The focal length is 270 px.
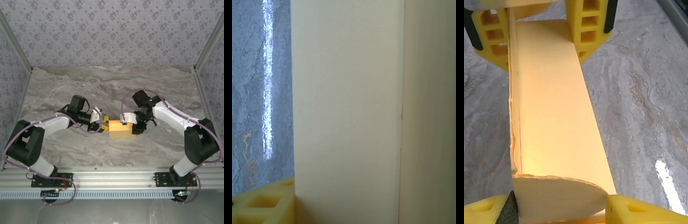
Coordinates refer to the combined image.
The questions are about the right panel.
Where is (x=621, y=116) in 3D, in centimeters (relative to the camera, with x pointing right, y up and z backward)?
(4.5, -0.4, -27.0)

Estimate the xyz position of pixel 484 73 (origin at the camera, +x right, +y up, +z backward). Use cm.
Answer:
(-10.9, 4.6, -31.0)

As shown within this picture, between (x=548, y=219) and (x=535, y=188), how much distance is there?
21mm

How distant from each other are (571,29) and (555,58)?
0.103ft

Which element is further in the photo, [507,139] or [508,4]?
[507,139]

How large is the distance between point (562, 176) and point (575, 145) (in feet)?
0.060

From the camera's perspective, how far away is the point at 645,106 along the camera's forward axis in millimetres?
279

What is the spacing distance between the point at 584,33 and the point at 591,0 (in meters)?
0.023

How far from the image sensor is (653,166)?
235 millimetres

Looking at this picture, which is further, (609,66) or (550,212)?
(609,66)

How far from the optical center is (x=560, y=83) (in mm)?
141

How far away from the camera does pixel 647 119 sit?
0.268m

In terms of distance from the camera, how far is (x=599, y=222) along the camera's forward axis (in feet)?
0.364

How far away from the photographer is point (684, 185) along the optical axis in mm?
224

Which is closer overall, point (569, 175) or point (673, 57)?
point (569, 175)

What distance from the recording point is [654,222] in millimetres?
71

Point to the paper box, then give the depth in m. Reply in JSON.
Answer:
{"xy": [553, 109], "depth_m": 0.124}

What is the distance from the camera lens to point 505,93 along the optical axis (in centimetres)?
28.9
